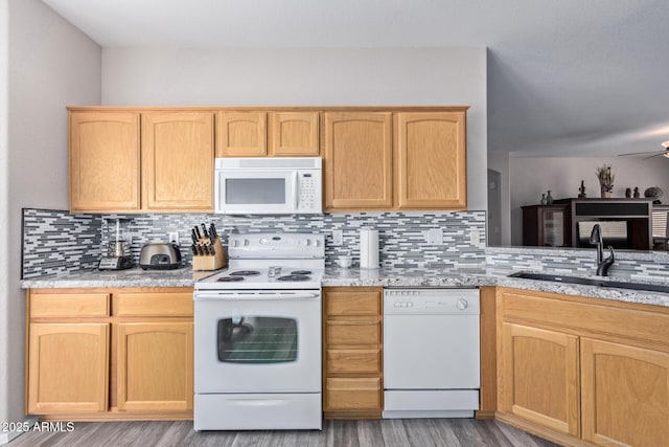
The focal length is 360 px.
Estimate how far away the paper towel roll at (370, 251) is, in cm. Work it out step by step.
Endpoints: (369, 227), (369, 269)
Real size: about 30.2 cm
Size in the image = 269 - 227 = 42 px
Depth = focal length * real size / size in the image = 360 * 30.2 / 42 = 258.9 cm
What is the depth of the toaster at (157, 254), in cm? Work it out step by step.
Endpoints: (139, 256), (181, 256)
Real size: about 29.8 cm
Size in the image = 181 - 139 = 42 px
Depth = focal length * real size / size in the image = 360 * 29.8 / 42 = 255.4 cm
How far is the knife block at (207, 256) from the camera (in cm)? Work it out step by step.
Endpoints: (205, 239), (205, 271)
Real size: about 22.8 cm
Size in the image = 271 - 239 = 32 px
Depth = focal length * real size / size in the image = 360 * 22.8 / 32 = 256.5 cm
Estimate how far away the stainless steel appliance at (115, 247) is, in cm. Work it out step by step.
Endpoints: (116, 218), (116, 270)
Real size: about 37.4 cm
Size in the image = 270 - 218 = 52 px
Depth = focal length * real size / size in the image = 360 * 37.4 / 52 = 258.9 cm
